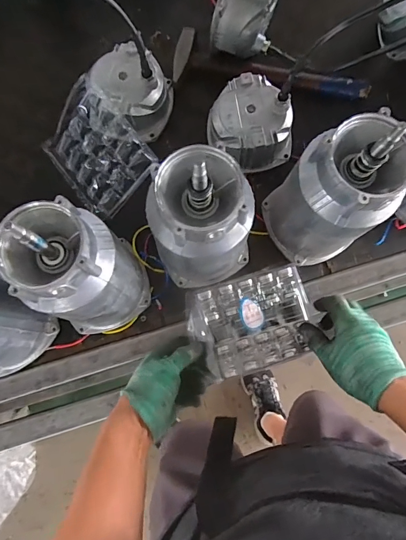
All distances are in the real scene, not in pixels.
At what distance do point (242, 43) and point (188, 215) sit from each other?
34.1 cm

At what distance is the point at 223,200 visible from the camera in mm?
385

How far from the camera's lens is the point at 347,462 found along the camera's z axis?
41.7 cm

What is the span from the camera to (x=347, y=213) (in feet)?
1.276

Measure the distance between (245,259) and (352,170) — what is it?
206 mm

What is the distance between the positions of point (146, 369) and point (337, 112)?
21.29 inches

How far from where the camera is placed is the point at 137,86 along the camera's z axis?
1.797 feet

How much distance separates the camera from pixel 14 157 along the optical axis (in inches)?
24.01

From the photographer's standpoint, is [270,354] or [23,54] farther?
[23,54]

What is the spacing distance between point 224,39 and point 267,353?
47.6cm

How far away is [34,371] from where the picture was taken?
0.552 metres

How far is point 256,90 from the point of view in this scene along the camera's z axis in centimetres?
54.2

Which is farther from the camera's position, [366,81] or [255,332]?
[366,81]

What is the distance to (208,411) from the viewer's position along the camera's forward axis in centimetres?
126.6

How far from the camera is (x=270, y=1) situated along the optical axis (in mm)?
517

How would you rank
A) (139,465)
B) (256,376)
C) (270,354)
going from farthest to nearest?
(256,376), (270,354), (139,465)

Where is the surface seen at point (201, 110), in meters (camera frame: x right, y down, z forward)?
(-0.002, -0.266, 0.613)

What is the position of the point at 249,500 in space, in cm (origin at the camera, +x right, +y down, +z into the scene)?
(4.6, 23.0, 36.5)

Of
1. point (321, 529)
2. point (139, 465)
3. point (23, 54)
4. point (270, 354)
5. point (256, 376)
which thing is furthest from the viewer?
point (256, 376)

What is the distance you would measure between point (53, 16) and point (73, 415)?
70.3cm

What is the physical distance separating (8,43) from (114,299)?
57.4 cm

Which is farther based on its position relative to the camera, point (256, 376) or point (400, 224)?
point (256, 376)

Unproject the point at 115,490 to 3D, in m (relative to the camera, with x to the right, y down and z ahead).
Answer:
(-0.088, 0.223, 0.372)
